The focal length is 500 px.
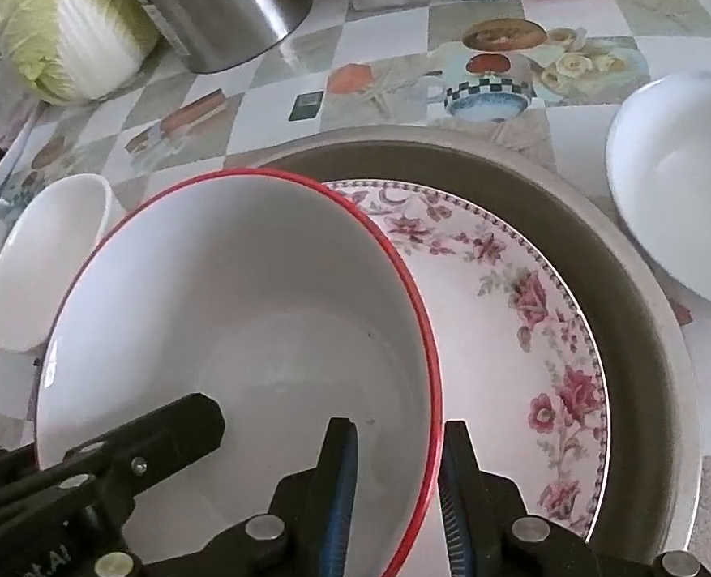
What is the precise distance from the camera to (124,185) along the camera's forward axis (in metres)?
0.343

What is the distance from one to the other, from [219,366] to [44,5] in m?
0.362

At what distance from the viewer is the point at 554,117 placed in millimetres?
239

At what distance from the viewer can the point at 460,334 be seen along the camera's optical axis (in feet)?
0.560

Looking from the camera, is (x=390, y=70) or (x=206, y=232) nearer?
(x=206, y=232)

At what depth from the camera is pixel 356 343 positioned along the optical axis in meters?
0.146

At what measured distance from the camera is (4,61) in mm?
455

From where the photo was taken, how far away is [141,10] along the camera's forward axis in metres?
0.372

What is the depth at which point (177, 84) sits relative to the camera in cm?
39.0

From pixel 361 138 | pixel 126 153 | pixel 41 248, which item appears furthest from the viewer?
pixel 126 153

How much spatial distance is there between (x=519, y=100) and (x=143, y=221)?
21.1 cm

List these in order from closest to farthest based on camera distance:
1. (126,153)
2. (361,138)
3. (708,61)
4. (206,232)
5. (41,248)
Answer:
1. (206,232)
2. (361,138)
3. (708,61)
4. (41,248)
5. (126,153)

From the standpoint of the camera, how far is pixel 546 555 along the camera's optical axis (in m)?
0.067

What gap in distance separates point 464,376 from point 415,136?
0.303 ft

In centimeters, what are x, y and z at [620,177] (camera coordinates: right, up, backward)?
(9.4, 4.1, -15.8)

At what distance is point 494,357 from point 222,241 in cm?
9.6

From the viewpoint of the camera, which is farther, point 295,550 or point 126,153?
point 126,153

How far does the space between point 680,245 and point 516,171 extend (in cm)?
7.9

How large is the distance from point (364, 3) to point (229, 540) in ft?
1.202

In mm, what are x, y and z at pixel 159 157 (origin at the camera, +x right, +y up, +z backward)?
(-146, 97, -341)

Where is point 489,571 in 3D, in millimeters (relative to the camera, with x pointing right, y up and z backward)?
(21, -45, -68)

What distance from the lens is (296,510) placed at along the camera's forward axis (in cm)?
8.6

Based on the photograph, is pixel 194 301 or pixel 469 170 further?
pixel 469 170
